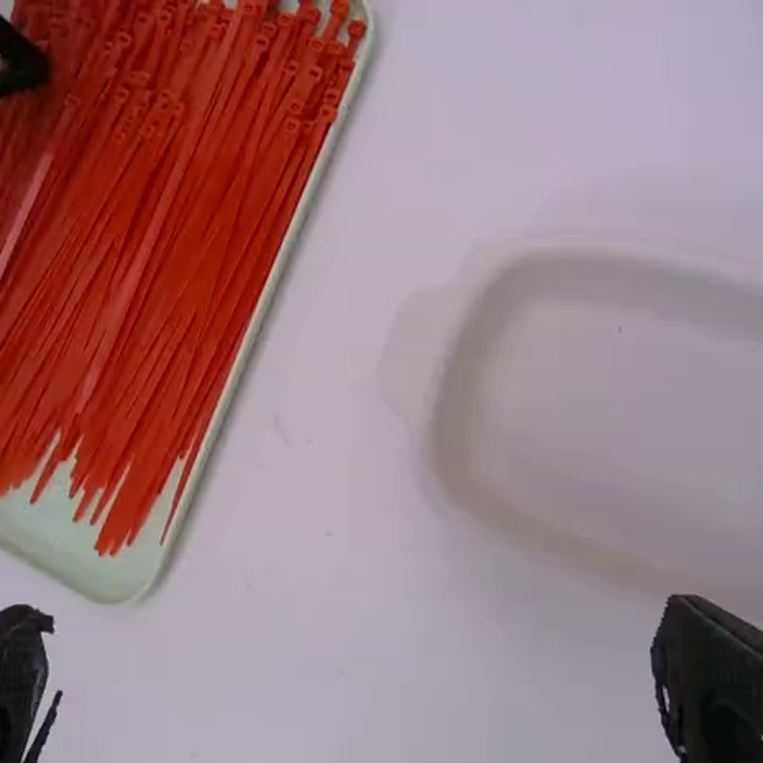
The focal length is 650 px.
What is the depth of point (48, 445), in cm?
38.4
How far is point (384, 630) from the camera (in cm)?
31.5
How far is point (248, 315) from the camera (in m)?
0.355
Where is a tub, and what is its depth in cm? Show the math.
Location: (481, 297)
Opposite edges: (627, 582), (711, 273)
Apparent size = √((711 − 627)² + (582 − 273)²) = 320 px
True size ≈ 13.9 cm
Distance from the camera = focal length × true size ÷ apparent size = 650 × 13.9 ÷ 320 = 28.2 cm
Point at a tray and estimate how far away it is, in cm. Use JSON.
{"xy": [71, 552], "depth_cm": 37.1}
